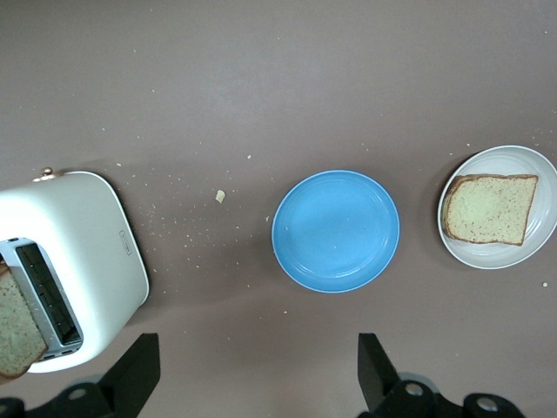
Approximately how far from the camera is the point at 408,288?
0.569 meters

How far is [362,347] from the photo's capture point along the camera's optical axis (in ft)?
0.458

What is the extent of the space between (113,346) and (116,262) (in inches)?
8.65

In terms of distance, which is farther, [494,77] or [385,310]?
[385,310]

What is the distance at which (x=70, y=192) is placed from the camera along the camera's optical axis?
16.18 inches

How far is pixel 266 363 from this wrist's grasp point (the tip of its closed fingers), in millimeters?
478

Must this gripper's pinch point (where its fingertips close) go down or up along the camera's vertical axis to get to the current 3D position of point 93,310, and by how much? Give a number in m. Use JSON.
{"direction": "down", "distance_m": 0.052}

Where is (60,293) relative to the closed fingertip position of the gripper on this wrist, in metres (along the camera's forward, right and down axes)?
(0.236, -0.254, 0.035)

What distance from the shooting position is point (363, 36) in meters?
0.471

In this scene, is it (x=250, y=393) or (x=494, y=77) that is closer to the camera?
(x=494, y=77)

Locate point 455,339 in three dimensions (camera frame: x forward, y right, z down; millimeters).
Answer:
(596, 311, 225)

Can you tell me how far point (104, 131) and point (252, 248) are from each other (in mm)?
283

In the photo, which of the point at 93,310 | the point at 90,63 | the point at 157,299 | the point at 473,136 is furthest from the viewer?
the point at 157,299

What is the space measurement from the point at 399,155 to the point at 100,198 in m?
0.437

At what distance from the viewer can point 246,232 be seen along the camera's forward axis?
0.537 meters

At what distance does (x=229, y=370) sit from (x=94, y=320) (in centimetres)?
28.7

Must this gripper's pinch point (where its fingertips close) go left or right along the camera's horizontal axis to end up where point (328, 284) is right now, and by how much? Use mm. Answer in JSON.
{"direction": "right", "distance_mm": 87}

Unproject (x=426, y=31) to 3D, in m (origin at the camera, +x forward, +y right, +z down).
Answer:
(0.472, 0.205, -0.256)

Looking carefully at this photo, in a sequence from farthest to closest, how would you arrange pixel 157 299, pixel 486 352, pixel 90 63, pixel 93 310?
pixel 486 352, pixel 157 299, pixel 90 63, pixel 93 310

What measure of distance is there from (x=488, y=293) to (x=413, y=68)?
39.7 cm

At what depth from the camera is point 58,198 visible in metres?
0.387

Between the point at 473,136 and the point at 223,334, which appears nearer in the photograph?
the point at 473,136

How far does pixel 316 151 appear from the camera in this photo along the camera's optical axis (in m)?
0.509

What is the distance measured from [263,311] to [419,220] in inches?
11.69

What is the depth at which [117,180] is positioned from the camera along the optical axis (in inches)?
20.05

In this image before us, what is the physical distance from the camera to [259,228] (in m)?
0.535

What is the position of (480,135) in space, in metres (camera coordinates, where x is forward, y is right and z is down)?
(0.510, 0.304, -0.118)
